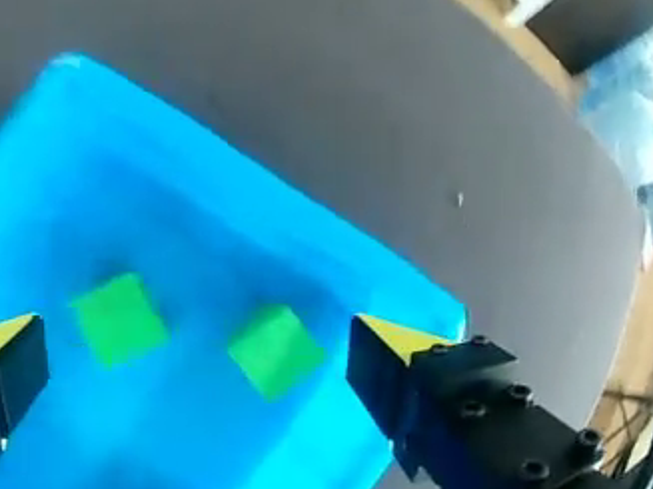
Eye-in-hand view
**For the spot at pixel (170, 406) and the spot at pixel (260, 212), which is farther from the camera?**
The spot at pixel (170, 406)

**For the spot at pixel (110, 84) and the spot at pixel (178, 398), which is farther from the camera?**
The spot at pixel (178, 398)

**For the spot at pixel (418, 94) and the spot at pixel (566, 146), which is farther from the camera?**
The spot at pixel (566, 146)

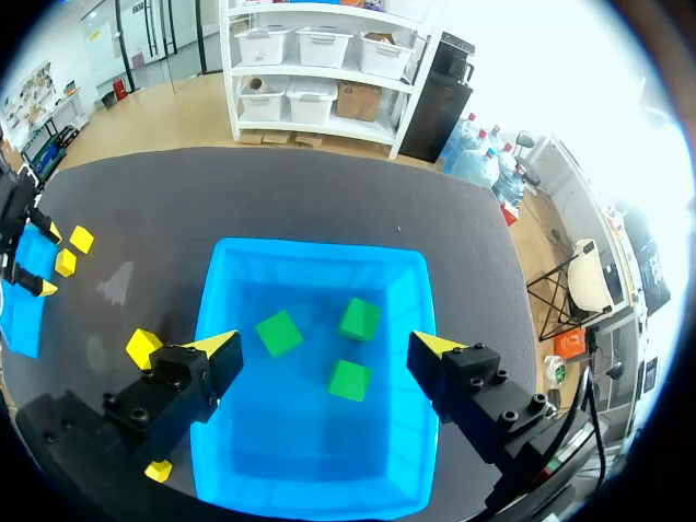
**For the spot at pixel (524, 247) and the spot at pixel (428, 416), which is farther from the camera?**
The spot at pixel (524, 247)

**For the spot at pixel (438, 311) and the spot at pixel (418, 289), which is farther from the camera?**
The spot at pixel (438, 311)

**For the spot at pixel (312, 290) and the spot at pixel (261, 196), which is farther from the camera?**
The spot at pixel (261, 196)

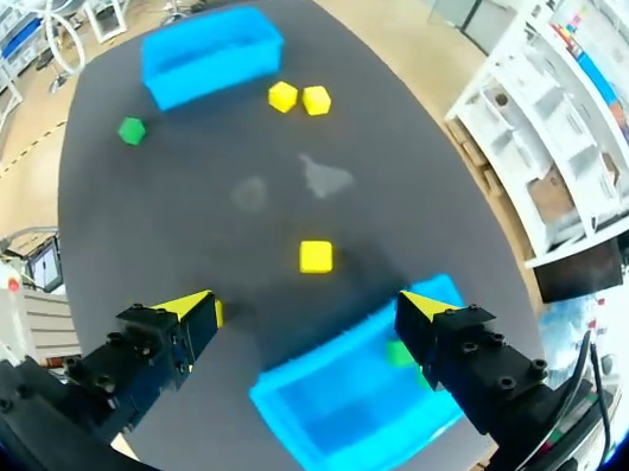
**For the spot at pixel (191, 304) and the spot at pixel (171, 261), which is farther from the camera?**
The spot at pixel (171, 261)

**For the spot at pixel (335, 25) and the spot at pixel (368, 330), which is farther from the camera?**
The spot at pixel (335, 25)

